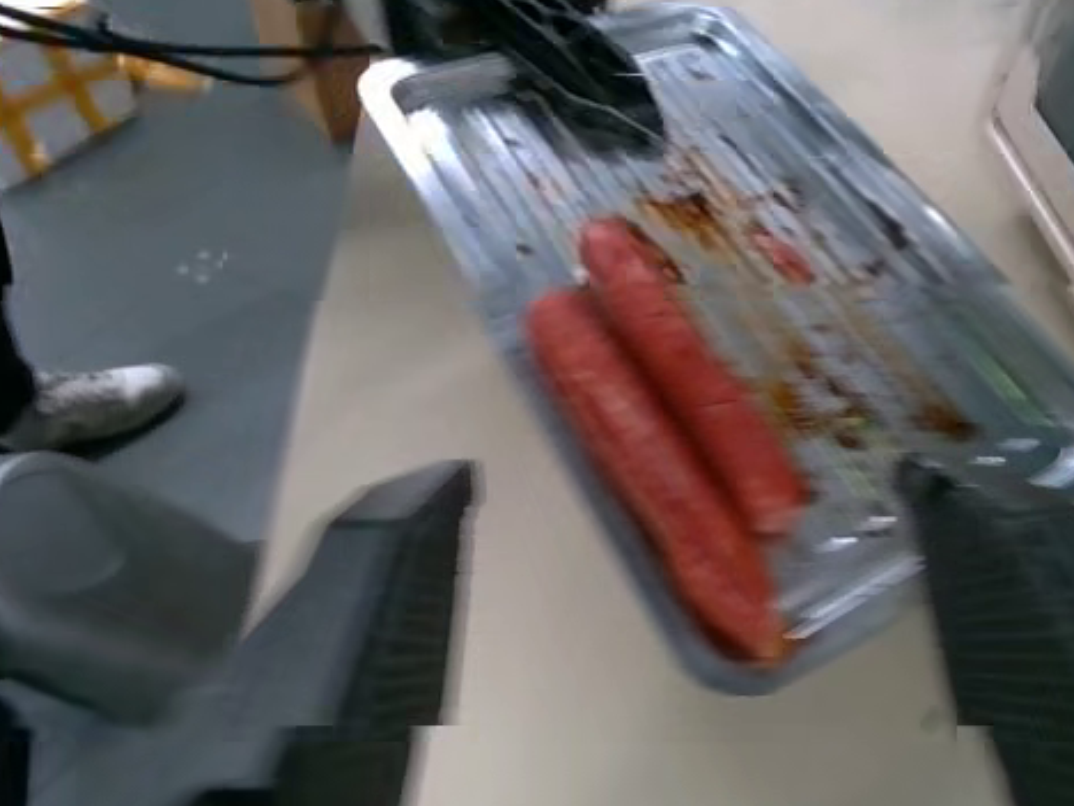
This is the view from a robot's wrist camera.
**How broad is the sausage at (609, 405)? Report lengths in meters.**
0.019

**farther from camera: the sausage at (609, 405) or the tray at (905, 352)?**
tray

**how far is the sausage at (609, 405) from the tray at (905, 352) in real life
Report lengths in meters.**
0.089

